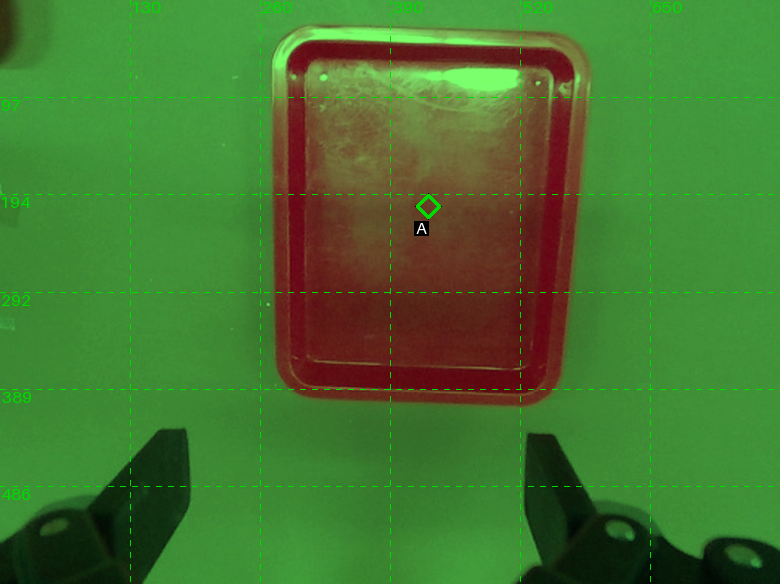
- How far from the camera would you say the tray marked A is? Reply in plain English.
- The tray marked A is at a depth of 52.3 centimeters.
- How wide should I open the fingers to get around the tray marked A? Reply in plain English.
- The physical width of the tray marked A comes out to 26.7 centimeters.
